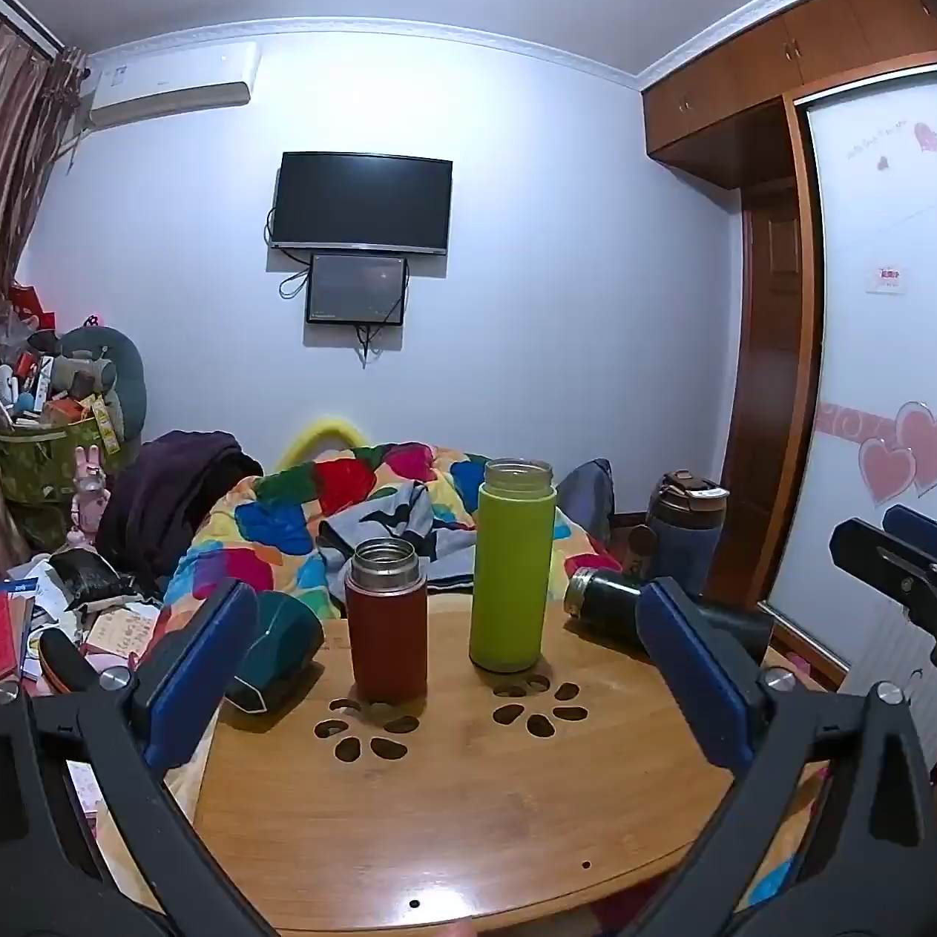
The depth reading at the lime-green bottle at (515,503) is 0.333 m.
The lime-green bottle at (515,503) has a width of 0.060 m.
